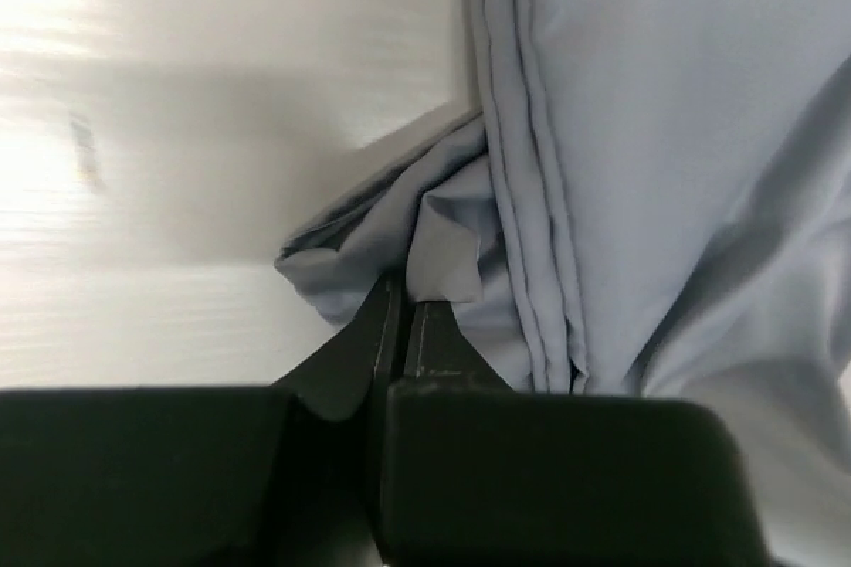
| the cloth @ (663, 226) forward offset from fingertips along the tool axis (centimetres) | 3.6 |
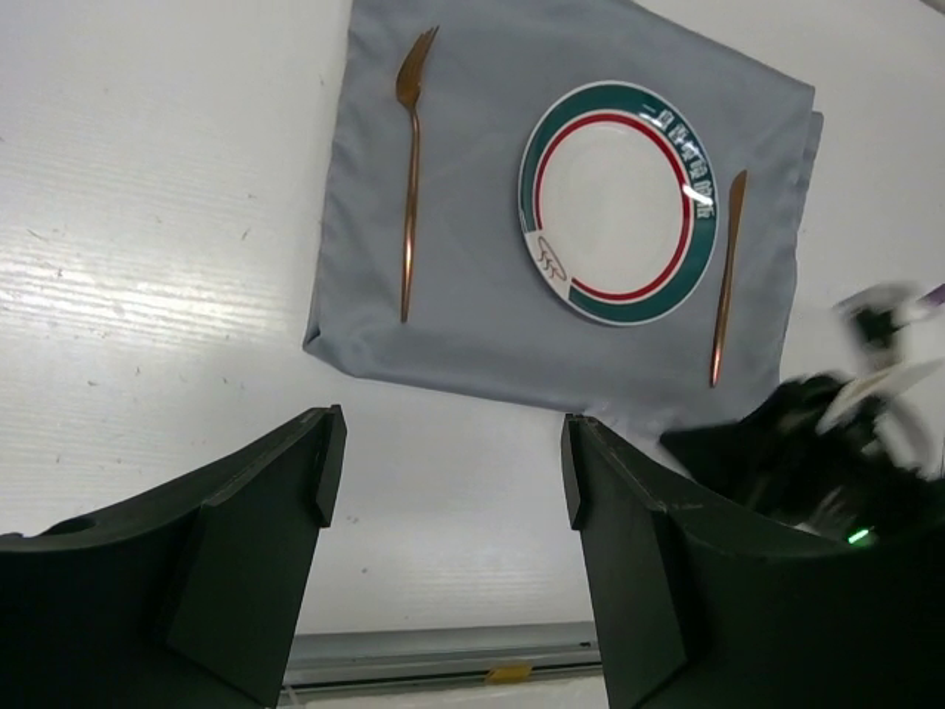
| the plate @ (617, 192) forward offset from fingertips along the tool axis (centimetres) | 34.4 |
